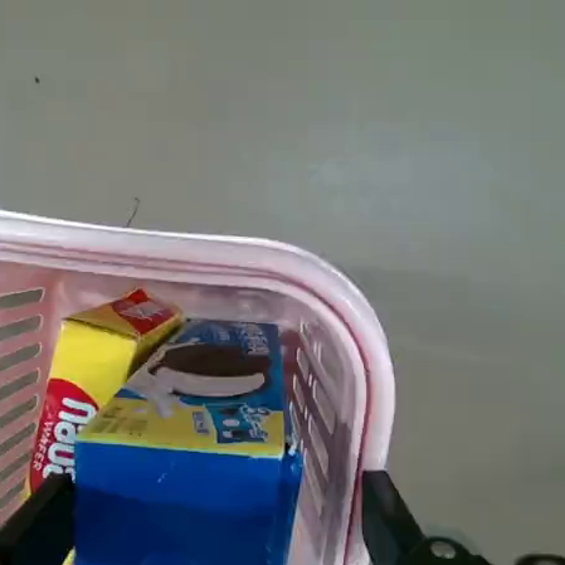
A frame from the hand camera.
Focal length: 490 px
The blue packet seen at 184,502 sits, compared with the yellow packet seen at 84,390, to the right in the photo.
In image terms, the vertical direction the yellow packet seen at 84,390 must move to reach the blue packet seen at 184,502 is down.
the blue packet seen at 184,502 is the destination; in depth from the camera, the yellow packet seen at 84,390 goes closer
